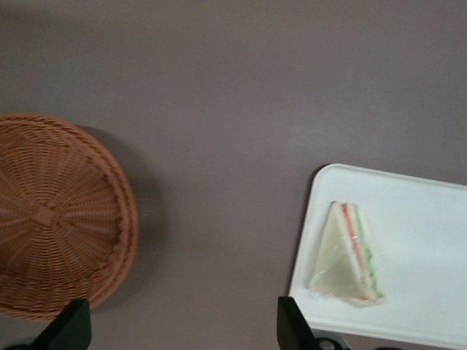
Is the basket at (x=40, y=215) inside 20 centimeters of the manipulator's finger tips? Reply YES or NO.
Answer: NO
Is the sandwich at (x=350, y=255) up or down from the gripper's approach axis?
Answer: down
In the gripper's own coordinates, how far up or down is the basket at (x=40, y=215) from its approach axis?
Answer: 1.2 inches down
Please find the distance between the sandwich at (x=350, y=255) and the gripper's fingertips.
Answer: 15.7 inches
